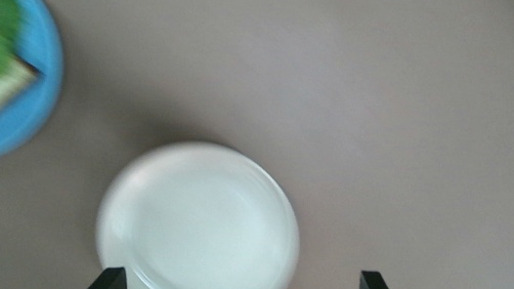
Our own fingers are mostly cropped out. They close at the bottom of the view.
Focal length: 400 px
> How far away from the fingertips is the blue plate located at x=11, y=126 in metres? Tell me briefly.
Distance from the fingertips to the blue plate: 0.346 m.
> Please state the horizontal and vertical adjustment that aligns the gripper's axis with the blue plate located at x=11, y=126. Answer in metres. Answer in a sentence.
Go 0.248 m to the left and 0.042 m up.
